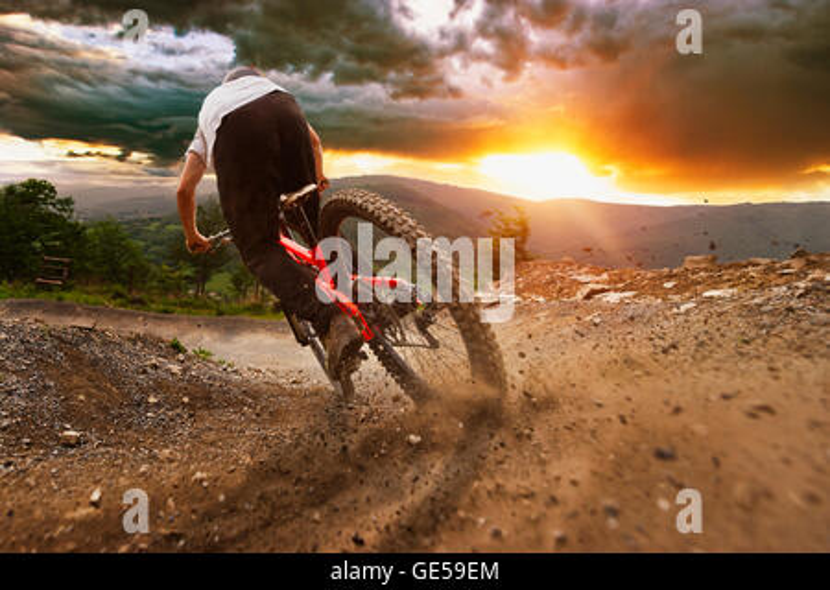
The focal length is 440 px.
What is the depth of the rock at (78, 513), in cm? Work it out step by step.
Endpoints: (64, 517), (96, 509)
Physical span ≈ 18.7 cm
Apparent span = √((96 − 64)² + (517 − 509)²) = 33 px
Depth = focal length × physical span / apparent span = 440 × 18.7 / 33 = 249.3 cm
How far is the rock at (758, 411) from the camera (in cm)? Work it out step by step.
Endpoints: (745, 413), (774, 408)
Physical span ≈ 15.3 cm
Apparent span = √((774 − 745)² + (413 − 408)²) = 29 px
Depth = focal length × physical span / apparent span = 440 × 15.3 / 29 = 232.1 cm
